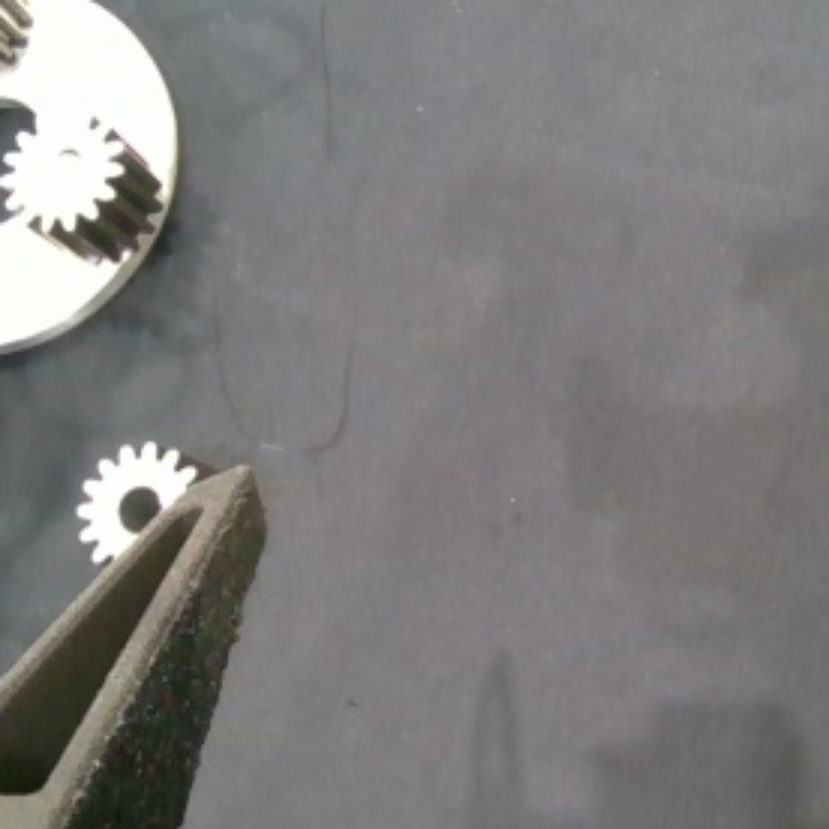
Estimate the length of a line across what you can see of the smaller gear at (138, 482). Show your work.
Real size ≈ 3.8 cm
Edges: (81, 537), (170, 452)
Size in the image = √((170 − 81)² + (537 − 452)²) = 123 px
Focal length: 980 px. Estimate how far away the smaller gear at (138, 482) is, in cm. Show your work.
Distance = focal length × real size ÷ size in the image = 980 × 3.8 ÷ 123 = 30.3 cm
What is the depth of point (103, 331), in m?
0.34
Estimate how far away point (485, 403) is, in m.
0.31
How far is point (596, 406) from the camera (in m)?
0.31
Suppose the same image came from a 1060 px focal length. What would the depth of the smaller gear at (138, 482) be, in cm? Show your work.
Distance = focal length × real size ÷ size in the image = 1060 × 3.8 ÷ 123 = 32.7 cm
